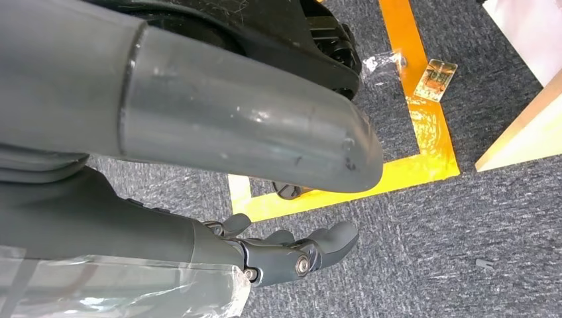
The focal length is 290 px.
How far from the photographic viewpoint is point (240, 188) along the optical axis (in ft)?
2.603

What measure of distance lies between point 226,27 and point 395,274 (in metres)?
0.593

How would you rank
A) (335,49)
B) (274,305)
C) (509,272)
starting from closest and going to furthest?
(335,49)
(509,272)
(274,305)

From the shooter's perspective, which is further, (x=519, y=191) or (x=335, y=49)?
(x=519, y=191)

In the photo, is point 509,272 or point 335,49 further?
point 509,272

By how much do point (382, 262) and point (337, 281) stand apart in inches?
4.34

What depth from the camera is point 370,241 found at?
0.623 meters

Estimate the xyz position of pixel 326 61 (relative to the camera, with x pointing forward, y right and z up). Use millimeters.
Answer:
(224, 36, 79)

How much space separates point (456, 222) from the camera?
0.557 metres

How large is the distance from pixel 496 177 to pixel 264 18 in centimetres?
56.7

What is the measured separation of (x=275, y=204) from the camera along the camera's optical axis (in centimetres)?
74.0

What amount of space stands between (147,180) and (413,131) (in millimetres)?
819

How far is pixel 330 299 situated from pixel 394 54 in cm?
58.4

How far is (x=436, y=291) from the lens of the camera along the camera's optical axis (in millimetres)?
552

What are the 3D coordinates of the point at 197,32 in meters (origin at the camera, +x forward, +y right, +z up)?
(0.156, -0.046, 0.072)

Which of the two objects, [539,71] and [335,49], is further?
[539,71]

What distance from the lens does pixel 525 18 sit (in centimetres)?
50.9

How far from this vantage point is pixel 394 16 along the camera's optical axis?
68.9 centimetres

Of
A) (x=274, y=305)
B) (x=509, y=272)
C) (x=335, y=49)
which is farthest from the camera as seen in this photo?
(x=274, y=305)

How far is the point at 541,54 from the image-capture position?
507 millimetres

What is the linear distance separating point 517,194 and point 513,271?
0.140m

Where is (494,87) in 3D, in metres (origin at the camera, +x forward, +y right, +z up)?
(0.569, 0.433, 0.151)

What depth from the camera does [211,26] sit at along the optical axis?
0.158 m
